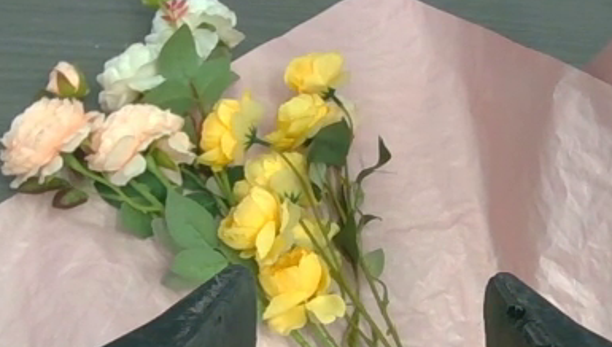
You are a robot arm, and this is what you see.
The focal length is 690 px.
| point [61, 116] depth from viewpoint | 19.2 inches |
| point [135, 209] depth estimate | 20.2 inches |
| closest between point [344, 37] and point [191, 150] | point [191, 150] |
